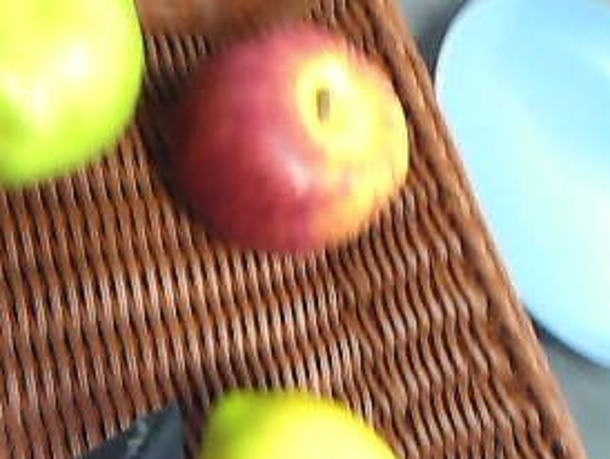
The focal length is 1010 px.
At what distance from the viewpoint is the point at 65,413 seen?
315 mm

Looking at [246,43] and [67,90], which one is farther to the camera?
[246,43]

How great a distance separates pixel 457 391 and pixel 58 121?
163 mm

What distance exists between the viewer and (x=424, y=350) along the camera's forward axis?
362mm

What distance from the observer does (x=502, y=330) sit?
0.346 m

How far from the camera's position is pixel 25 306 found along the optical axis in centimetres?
32.3

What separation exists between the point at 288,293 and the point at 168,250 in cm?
4.7

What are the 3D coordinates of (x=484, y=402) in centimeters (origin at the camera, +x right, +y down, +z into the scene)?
(6.3, 6.1, 35.0)

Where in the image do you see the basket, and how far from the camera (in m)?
[161,346], 0.339 m

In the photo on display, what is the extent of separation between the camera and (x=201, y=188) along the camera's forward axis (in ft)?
1.079

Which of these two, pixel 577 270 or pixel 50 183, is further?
pixel 577 270

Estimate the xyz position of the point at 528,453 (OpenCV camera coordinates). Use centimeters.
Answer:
(7.6, 7.7, 33.9)

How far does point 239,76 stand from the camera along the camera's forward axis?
1.037ft

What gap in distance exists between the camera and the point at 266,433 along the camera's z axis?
0.963 ft

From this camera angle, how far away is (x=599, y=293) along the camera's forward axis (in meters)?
0.462

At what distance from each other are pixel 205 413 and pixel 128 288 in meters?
0.048

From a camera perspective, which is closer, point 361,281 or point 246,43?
point 246,43

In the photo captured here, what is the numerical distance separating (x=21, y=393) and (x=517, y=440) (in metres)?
0.160
